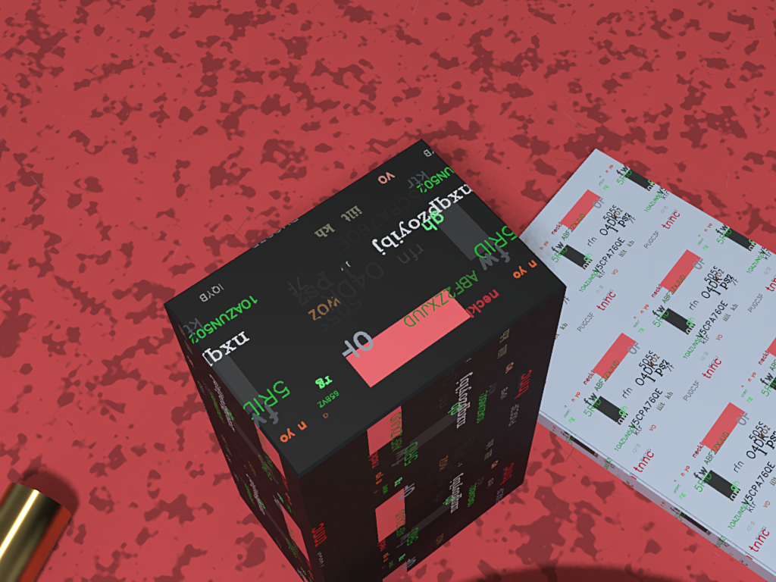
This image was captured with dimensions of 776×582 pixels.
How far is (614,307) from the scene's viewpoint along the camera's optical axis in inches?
19.36

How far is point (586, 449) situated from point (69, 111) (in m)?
0.293

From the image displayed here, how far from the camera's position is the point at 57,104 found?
22.24 inches

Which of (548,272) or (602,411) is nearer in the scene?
(548,272)

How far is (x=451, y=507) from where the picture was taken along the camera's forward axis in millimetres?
419

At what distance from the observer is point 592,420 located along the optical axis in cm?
46.7

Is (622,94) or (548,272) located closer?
(548,272)

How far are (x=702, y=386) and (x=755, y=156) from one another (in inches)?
5.06

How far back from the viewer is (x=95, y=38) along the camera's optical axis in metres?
0.585

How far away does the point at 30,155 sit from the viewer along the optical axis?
1.805 feet

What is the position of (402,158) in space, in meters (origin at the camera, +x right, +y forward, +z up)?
(0.004, 0.348, 0.040)

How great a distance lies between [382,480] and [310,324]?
0.056m

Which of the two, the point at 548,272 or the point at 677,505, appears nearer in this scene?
the point at 548,272

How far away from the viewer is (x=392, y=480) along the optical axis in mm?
352

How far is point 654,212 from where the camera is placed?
515 mm

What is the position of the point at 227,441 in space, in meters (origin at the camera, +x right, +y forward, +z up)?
(-0.053, 0.389, -0.050)

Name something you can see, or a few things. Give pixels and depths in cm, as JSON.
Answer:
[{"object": "box", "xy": [375, 368], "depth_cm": 31.4}]

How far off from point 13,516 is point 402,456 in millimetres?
176
